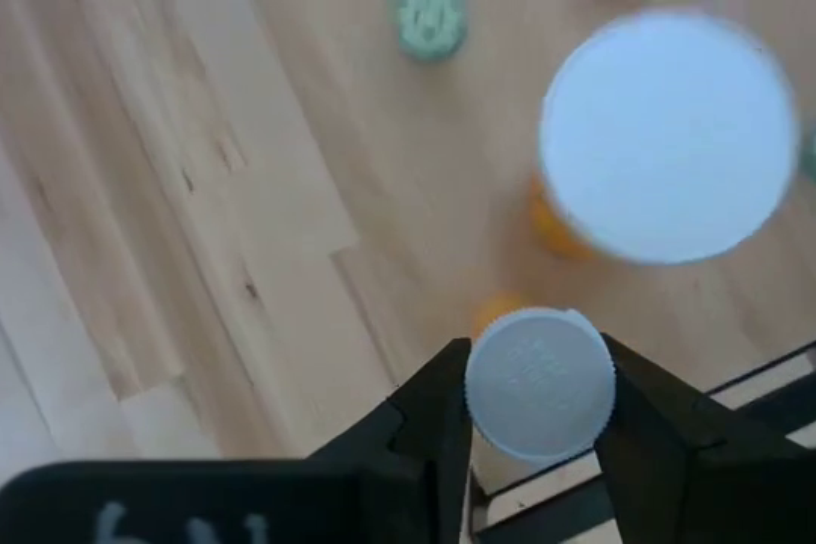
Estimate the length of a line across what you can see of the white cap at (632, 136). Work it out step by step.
Actual size: about 4.3 cm
Edge pixels: (540, 136), (798, 136)
Size in pixels = 798 - 540 = 258 px
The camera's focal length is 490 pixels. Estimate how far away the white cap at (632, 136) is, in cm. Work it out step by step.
Depth = focal length * actual size / size in pixels = 490 * 4.3 / 258 = 8.2 cm
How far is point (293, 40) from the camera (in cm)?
29.8
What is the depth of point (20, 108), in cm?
29.6
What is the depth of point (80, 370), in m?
0.292
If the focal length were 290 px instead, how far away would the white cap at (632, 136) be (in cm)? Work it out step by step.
Depth = focal length * actual size / size in pixels = 290 * 4.3 / 258 = 4.8 cm
